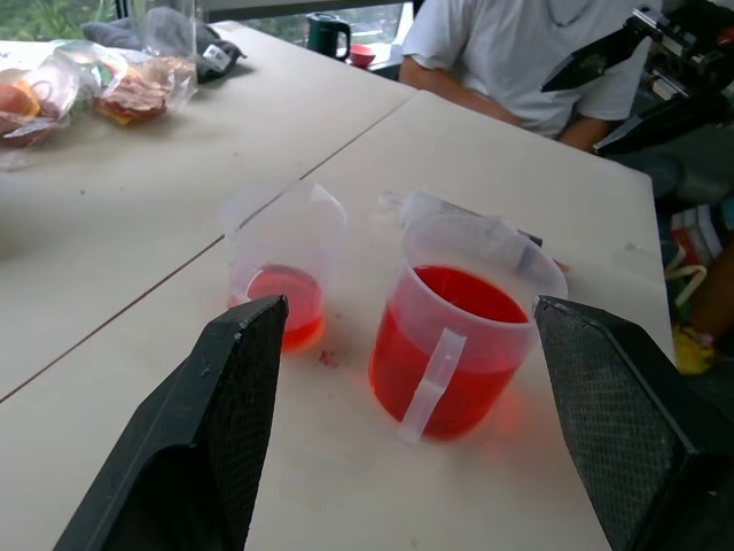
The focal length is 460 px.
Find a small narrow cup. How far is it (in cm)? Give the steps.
Position in the image: (284, 274)
Endpoints: (227, 250), (333, 275)
Apparent size = sqrt((333 - 227)**2 + (275 - 250)**2) = 109 px
Real size ~ 6.8 cm
Distance from the camera = focal length * real size / apparent size = 460 * 6.8 / 109 = 28.7 cm
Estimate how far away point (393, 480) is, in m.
0.252
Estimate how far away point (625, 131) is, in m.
0.304
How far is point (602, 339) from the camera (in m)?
0.074
